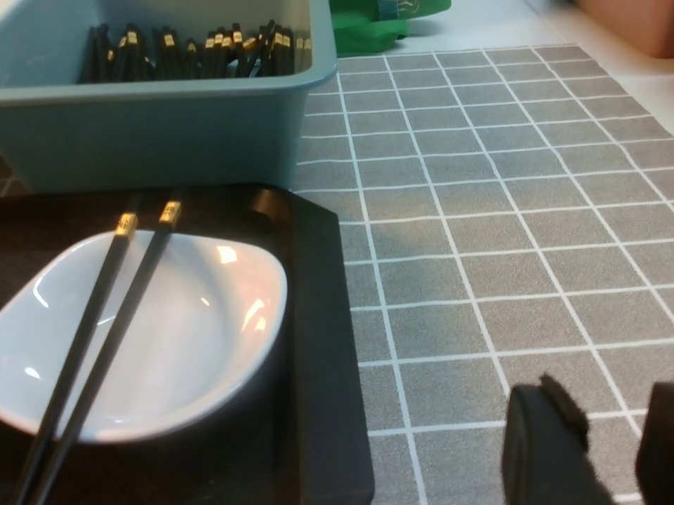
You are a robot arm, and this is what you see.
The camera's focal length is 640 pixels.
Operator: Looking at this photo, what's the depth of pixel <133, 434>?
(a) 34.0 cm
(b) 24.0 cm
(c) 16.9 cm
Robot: b
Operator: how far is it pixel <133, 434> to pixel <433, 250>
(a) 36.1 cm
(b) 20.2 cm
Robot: b
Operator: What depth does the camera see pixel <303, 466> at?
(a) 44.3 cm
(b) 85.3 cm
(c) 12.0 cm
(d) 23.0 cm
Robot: d
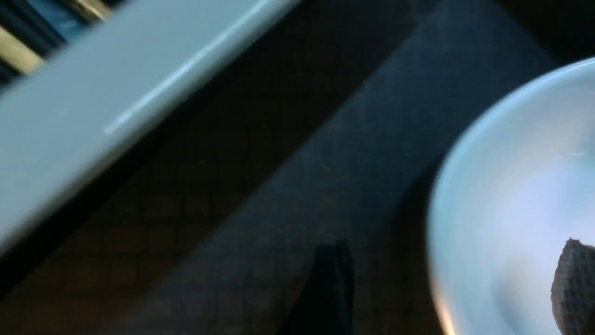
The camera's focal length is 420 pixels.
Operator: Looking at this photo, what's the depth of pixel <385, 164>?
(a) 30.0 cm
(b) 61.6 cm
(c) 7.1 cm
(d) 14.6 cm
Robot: d
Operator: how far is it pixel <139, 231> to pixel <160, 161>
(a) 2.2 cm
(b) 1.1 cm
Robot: a
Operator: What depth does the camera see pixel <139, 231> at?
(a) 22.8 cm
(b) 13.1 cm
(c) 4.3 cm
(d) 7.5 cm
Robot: b
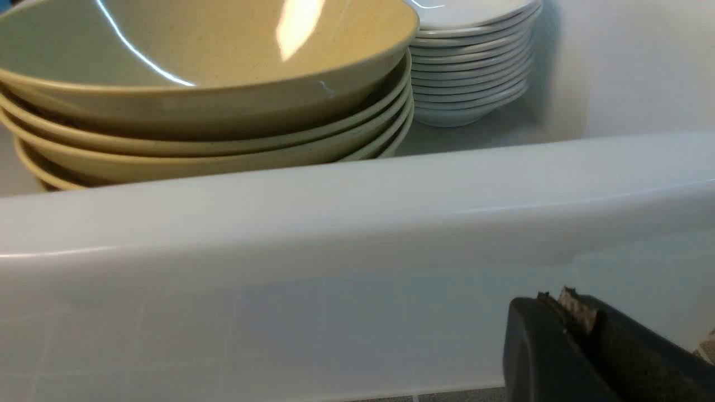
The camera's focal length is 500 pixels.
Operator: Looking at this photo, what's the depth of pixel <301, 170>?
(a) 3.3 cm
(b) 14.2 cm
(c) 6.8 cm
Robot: b
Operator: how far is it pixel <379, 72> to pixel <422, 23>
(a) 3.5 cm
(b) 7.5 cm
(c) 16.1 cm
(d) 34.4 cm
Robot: c
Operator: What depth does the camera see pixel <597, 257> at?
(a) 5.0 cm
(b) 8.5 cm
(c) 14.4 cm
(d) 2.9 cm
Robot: c
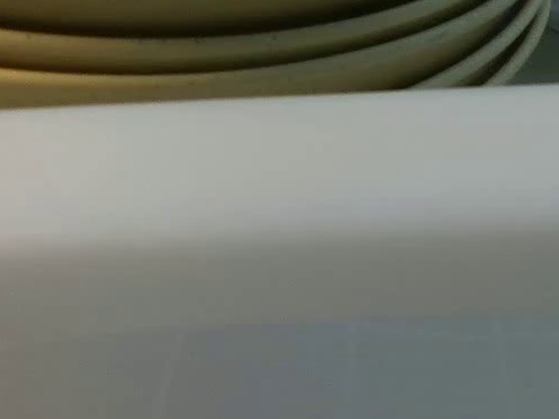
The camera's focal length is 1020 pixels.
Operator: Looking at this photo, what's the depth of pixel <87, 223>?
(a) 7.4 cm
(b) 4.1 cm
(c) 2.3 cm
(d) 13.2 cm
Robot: d
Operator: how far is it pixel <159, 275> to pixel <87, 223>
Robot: 1.1 cm
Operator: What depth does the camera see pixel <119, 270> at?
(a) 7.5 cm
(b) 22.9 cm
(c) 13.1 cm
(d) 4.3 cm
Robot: c
